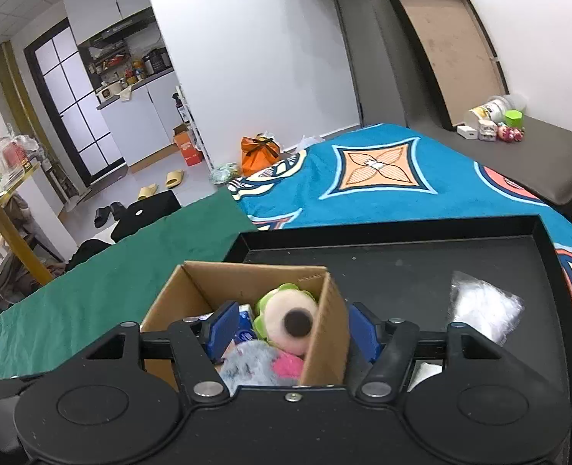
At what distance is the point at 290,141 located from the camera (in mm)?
1548

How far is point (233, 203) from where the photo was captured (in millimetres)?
528

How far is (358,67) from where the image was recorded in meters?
1.340

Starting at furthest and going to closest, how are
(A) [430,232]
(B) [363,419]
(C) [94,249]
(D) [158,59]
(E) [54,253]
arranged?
(D) [158,59]
(E) [54,253]
(C) [94,249]
(A) [430,232]
(B) [363,419]

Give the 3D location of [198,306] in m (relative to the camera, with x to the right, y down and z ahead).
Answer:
(-0.092, 0.077, 0.283)

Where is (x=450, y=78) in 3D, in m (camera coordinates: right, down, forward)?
(0.417, -0.396, 0.565)

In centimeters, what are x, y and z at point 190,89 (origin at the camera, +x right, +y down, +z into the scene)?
(-48.4, -71.5, 125.4)

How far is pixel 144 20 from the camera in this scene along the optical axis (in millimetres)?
1811

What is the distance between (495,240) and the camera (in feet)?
0.907

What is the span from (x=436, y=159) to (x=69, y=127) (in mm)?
3293

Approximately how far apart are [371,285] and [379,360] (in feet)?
0.802

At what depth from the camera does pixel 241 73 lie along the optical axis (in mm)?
1275

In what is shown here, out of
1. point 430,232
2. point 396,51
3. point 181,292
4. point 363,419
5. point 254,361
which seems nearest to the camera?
point 363,419

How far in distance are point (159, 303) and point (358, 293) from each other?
8.00 inches

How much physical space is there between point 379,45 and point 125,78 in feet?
7.474

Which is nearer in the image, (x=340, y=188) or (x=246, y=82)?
(x=340, y=188)

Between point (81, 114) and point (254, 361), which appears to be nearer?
point (254, 361)

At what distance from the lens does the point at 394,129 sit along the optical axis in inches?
22.53

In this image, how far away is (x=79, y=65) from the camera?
1.939 meters

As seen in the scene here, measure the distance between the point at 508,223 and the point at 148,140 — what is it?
2.637 metres

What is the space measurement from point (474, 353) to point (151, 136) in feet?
8.796

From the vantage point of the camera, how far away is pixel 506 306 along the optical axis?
200mm

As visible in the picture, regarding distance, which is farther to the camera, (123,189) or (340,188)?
(123,189)
